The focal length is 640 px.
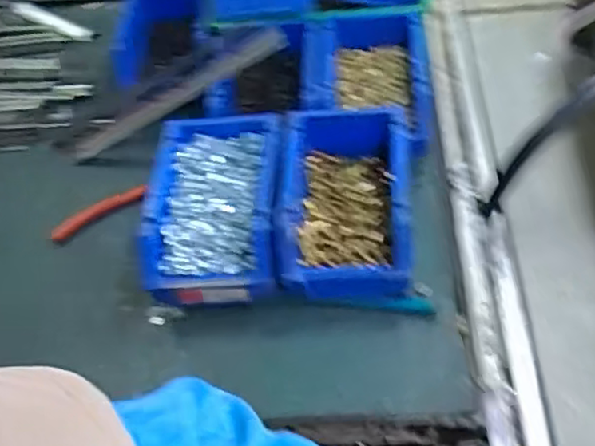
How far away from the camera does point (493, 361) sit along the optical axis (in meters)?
0.48

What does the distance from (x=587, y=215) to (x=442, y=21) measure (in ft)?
1.18

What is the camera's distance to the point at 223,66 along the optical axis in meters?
0.61

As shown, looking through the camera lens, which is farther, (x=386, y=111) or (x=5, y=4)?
(x=5, y=4)

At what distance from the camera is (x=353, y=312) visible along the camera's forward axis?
0.51 m

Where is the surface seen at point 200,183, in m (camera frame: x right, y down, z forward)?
(-0.082, -0.035, 0.560)

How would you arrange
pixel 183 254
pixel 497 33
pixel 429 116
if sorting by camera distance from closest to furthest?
pixel 183 254 < pixel 429 116 < pixel 497 33

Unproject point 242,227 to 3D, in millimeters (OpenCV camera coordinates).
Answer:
(-43, 4, 518)

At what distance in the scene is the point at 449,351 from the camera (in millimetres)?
470

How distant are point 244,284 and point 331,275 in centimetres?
6.8

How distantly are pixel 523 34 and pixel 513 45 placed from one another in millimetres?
20

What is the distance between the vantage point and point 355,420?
451 mm

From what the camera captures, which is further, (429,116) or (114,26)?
(114,26)

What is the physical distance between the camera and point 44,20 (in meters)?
0.92

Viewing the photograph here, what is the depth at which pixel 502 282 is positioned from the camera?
53.0 centimetres

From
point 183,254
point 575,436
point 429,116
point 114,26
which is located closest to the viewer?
point 575,436

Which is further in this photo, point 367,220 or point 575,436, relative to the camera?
point 367,220

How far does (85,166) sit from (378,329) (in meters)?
0.37

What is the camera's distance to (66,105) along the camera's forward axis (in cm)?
73.9

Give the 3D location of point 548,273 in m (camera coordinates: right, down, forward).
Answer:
(0.214, 0.043, 0.527)

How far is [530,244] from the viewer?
21.33 inches

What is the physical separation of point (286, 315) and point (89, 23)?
0.58 metres

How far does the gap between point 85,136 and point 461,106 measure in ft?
1.34
